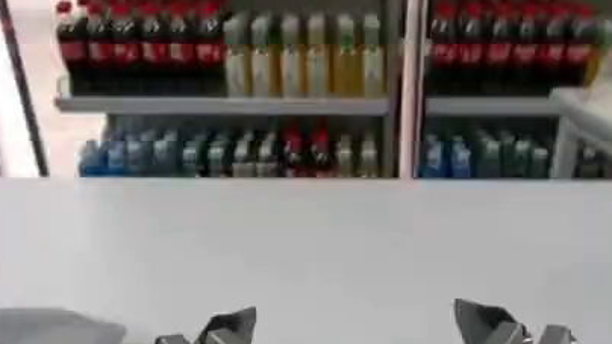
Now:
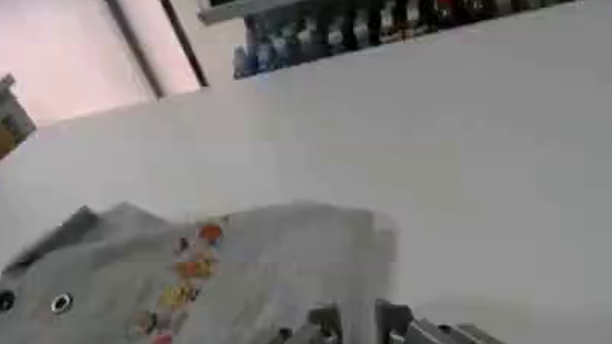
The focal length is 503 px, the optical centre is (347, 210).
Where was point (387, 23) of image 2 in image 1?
[241, 152]
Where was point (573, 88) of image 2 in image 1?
[334, 249]
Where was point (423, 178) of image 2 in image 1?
[187, 303]
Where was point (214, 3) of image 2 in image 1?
[76, 94]
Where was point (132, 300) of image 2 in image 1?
out of view
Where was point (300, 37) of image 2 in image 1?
[157, 145]
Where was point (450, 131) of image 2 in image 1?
[227, 266]
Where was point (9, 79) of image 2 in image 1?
out of view
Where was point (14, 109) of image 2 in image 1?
out of view
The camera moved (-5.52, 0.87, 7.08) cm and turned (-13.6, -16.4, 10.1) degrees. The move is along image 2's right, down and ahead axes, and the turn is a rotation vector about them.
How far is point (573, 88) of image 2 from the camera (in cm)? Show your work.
In image 1: (334, 249)
Lens distortion: small
With the camera's turn undone = (334, 249) rotated by (13.6, 16.4, -10.1) degrees = (478, 116)
Parallax in x = 478 - 573 = -95 px
Pixels from centre = 478 - 347 = 131 px
Depth = (focal length * move right - pixels from centre * move ahead) / parallax = (503 * (-5.52) - 131 * 7.08) / (-95) = (-2776.56 - 927.48) / (-95) = -3704.04 / (-95) = 39.0 cm
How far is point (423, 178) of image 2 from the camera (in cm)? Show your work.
In image 1: (187, 303)
Lens distortion: small
With the camera's turn undone = (187, 303) rotated by (13.6, 16.4, -10.1) degrees = (345, 194)
Parallax in x = 345 - 423 = -78 px
Pixels from centre = 345 - 347 = -2 px
Depth = (focal length * move right - pixels from centre * move ahead) / parallax = (503 * (-5.52) - (-2) * 7.08) / (-78) = (-2776.56 - (-14.16)) / (-78) = -2762.4 / (-78) = 35.4 cm
